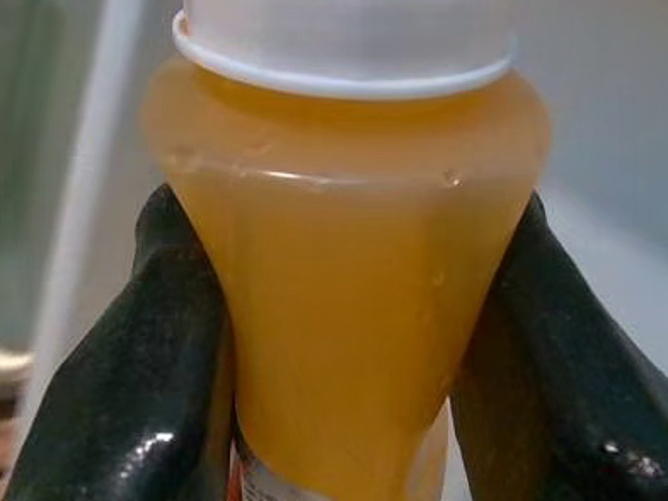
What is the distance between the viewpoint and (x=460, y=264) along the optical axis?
0.07m

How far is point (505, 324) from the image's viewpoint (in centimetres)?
6.9

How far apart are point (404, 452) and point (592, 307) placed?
1.04 inches

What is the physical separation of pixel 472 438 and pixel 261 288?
3.4 cm

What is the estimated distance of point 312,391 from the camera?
2.74 inches

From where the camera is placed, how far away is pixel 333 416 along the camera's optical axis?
7.2 centimetres

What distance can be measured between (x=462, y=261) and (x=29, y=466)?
0.04 m

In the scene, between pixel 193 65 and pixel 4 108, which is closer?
pixel 193 65

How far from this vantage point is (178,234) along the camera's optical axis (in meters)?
0.07

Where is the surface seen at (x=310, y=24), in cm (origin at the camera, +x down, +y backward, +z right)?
(-1.9, -5.6, -0.2)

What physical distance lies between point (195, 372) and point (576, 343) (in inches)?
1.31

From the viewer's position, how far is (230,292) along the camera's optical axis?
0.07 metres

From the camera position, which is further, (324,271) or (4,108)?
(4,108)

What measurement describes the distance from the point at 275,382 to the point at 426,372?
15 millimetres

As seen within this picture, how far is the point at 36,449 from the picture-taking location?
2.25 inches

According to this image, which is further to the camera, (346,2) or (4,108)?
(4,108)

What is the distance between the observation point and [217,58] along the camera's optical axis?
0.06m

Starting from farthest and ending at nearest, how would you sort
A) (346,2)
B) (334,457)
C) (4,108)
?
(4,108), (334,457), (346,2)

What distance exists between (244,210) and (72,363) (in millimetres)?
21

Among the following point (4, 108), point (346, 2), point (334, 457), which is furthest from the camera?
point (4, 108)

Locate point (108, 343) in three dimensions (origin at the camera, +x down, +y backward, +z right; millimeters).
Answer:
(8, -61, -20)

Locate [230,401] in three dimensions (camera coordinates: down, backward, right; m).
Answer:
(0.015, -0.070, -0.010)

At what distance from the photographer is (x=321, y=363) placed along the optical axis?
0.07 m
